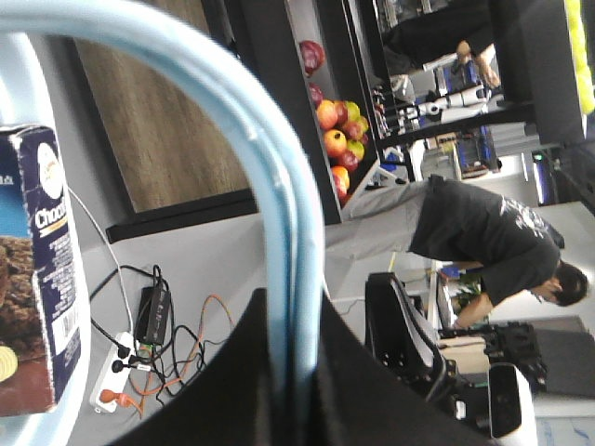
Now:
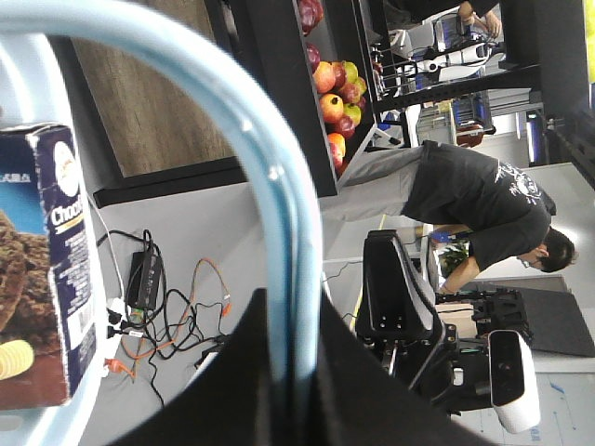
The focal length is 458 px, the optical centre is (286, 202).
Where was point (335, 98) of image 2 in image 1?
[337, 133]
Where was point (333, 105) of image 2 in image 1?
[336, 140]
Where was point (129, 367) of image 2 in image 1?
[137, 402]
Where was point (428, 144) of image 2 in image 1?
[433, 178]
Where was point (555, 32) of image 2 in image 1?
[545, 68]
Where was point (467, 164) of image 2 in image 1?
[472, 198]
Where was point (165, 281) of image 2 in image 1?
[173, 316]
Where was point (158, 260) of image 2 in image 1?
[167, 295]
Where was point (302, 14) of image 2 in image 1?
[305, 57]
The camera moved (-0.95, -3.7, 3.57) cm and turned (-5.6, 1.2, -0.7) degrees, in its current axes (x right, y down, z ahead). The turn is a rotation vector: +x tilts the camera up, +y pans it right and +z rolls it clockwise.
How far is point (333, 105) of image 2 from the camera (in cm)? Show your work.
Match in image 1: (336, 140)
Lens distortion: small
Without the rotation = (336, 140) rotated by (5.6, -1.2, 0.7) degrees = (328, 94)
Parallax in y = 94 − 105 = -11 px
Pixels from centre = 94 − 202 = -108 px
Depth = (focal length × move down − pixels from centre × move ahead) / parallax = (458 × (-3.7) − (-108) × 3.57) / (-11) = (-1694.6 − (-385.56)) / (-11) = -1309.04 / (-11) = 119.0 cm
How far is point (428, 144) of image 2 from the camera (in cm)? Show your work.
Match in image 1: (433, 178)
Lens distortion: small
Without the rotation = (433, 178) rotated by (5.6, -1.2, 0.7) degrees = (424, 135)
Parallax in y = 135 − 144 = -9 px, too small to triangulate
Depth ≈ 187.9 cm
